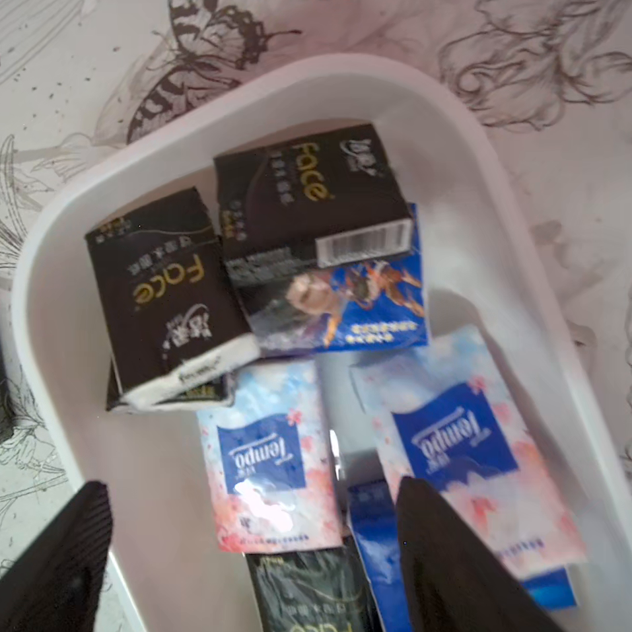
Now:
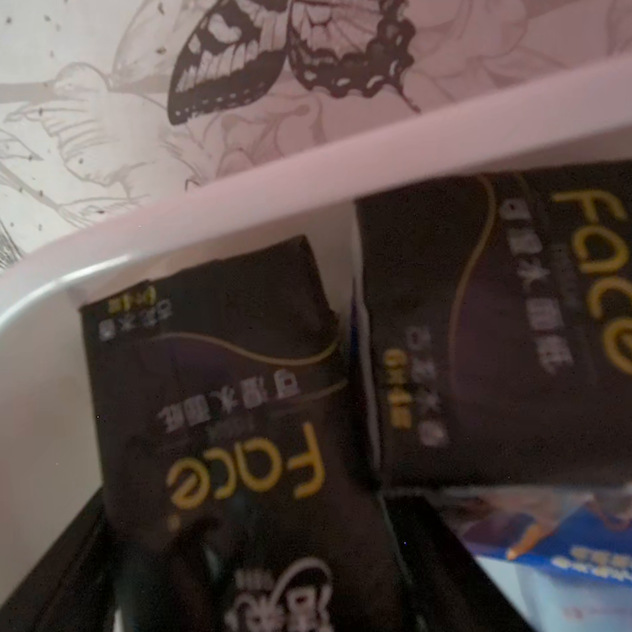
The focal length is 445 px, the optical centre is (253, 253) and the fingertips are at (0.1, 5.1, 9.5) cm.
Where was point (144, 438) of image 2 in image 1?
[121, 279]
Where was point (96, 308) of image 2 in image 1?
[93, 233]
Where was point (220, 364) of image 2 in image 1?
[155, 239]
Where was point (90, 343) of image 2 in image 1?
[91, 247]
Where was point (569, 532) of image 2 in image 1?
[348, 318]
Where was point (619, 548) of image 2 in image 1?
[372, 320]
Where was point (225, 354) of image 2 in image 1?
[157, 235]
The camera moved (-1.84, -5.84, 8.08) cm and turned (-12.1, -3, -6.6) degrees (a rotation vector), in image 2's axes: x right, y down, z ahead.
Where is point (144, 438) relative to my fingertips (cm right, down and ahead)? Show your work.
In image 1: (121, 279)
Lens distortion: small
Corrected for the turn = (121, 279) rotated by (12.1, 3, 6.6) degrees = (148, 171)
Shift in y = 171 - 438 = -267 px
Pixels from centre = 171 - 253 = -82 px
Depth = (focal length × move down - pixels from centre × move ahead) / shift = (445 × (-5.84) - (-82) × 8.08) / (-267) = (-2598.8 - (-662.56)) / (-267) = -1936.24 / (-267) = 7.3 cm
Right of the camera ≈ -1.8 cm
Down from the camera ≈ 2.8 cm
From the fingertips = (right, down, depth) - fingertips = (-1.8, 2.8, 7.3) - (0.1, 5.1, 9.5) = (-1.9, -2.3, -2.2) cm
Would closing now pinch that exact spot? no
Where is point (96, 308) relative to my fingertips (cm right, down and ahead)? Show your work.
In image 1: (93, 233)
Lens distortion: small
Corrected for the turn = (93, 233) rotated by (12.1, 3, 6.6) degrees = (122, 120)
Shift in y = 120 - 308 = -188 px
Pixels from centre = 120 - 253 = -133 px
Depth = (focal length × move down - pixels from centre × move ahead) / shift = (445 × (-5.84) - (-133) × 8.08) / (-188) = (-2598.8 - (-1074.64)) / (-188) = -1524.16 / (-188) = 8.1 cm
Right of the camera = (x - centre x) × depth / focal length = (96 - 253) × 8.1 / 445 = -2.9 cm
Down from the camera = (y - centre y) × depth / focal length = (308 - 253) × 8.1 / 445 = 1.0 cm
From the fingertips = (right, down, depth) - fingertips = (-2.9, 1.0, 8.1) - (0.1, 5.1, 9.5) = (-3.0, -4.1, -1.4) cm
Would closing now pinch that exact spot? no
